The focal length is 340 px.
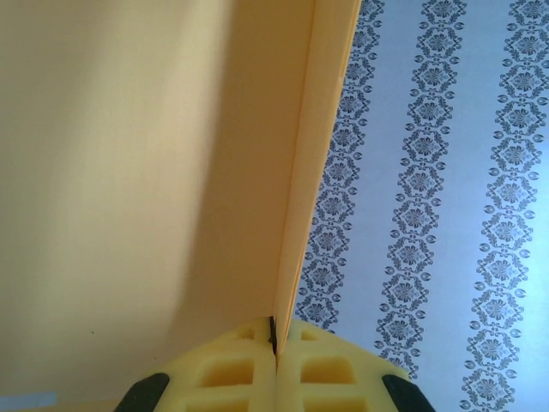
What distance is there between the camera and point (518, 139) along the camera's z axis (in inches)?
20.52

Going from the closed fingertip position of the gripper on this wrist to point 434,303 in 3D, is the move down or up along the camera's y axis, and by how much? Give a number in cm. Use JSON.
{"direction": "down", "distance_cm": 11.1}

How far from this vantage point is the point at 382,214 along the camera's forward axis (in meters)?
0.553

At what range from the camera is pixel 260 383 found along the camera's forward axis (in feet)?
0.198

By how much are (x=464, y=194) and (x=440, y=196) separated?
0.036 meters

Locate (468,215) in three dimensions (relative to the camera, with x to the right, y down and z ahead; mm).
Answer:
(304, 8, 525)

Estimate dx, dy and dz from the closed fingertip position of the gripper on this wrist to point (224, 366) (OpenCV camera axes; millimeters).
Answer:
(-11, -2, -23)

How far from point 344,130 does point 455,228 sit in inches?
9.42

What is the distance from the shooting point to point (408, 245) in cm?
54.0

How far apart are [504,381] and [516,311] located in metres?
0.104

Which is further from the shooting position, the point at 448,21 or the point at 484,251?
the point at 448,21

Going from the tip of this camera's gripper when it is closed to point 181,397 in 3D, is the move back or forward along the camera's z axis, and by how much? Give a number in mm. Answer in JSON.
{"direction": "back", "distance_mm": 37}

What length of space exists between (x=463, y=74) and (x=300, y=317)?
0.482 metres

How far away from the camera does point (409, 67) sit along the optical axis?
22.29 inches

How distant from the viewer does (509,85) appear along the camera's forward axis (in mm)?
531

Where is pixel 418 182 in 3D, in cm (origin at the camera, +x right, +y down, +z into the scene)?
(23.3, -4.4, 54.6)

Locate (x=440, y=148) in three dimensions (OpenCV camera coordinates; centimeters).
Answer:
(26.9, -10.0, 54.4)

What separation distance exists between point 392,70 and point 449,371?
0.491 metres

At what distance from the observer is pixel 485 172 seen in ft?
1.727

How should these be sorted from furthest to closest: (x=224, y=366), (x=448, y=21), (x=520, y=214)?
(x=448, y=21)
(x=520, y=214)
(x=224, y=366)

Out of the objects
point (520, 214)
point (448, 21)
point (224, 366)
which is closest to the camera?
point (224, 366)

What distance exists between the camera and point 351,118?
578 millimetres

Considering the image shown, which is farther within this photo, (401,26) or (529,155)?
(401,26)

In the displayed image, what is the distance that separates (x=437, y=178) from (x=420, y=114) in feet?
0.359

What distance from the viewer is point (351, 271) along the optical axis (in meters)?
0.554

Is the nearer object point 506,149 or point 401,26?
point 506,149

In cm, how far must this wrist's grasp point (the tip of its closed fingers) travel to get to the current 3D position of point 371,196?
49.5
